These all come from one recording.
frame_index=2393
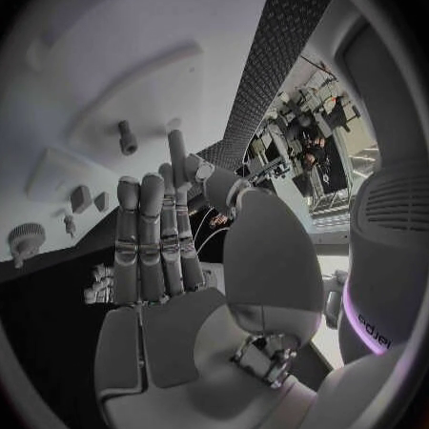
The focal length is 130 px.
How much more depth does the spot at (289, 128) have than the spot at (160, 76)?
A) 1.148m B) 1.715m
B)
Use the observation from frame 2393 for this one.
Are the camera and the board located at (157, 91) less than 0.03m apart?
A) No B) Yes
A)
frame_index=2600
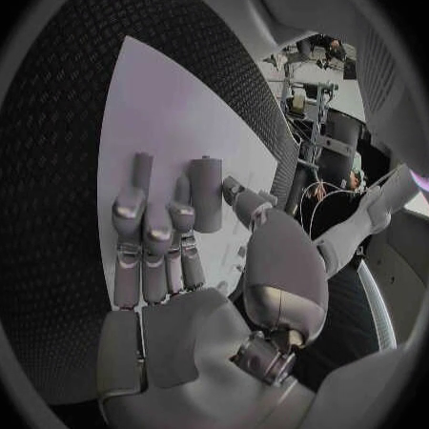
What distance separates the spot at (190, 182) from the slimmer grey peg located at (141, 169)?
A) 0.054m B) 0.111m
A)
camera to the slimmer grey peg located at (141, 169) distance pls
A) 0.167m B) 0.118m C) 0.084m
C)
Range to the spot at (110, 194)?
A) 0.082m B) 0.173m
A)
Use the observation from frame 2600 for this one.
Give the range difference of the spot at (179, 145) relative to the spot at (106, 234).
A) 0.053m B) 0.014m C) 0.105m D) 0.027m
D)
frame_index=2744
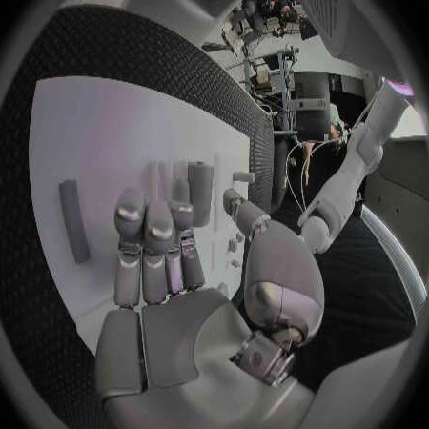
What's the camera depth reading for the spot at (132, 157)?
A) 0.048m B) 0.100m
B)
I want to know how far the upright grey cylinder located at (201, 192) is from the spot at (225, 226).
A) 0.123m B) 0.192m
A)
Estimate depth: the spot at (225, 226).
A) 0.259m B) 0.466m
A)
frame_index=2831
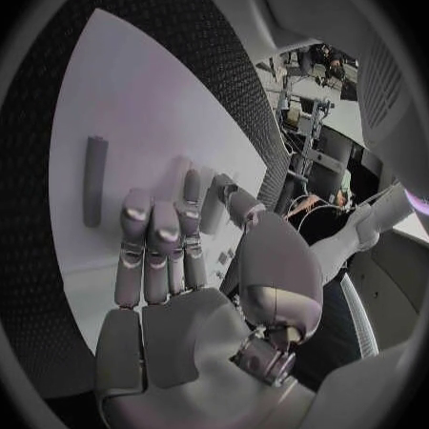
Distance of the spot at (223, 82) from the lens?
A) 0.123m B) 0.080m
A)
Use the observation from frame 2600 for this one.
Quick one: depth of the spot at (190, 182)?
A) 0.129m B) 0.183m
A)
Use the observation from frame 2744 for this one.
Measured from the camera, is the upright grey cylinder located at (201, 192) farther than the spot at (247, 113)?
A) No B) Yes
A)
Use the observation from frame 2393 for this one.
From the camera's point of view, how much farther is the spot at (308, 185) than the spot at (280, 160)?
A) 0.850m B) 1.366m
B)
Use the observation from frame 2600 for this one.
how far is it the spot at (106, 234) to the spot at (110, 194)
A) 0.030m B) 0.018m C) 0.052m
A)
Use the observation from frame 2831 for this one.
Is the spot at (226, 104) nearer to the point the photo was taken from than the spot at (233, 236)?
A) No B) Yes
B)
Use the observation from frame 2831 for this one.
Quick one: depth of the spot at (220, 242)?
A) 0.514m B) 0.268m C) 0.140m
B)
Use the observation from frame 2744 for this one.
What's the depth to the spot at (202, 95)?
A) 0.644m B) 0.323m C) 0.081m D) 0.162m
D)
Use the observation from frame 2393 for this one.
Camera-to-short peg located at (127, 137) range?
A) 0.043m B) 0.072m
B)
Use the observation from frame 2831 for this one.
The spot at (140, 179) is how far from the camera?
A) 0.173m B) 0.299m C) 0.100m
C)
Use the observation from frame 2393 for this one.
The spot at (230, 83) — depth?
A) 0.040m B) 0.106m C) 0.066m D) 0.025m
B)
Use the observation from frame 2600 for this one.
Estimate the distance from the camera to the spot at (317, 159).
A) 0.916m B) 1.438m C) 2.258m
A)
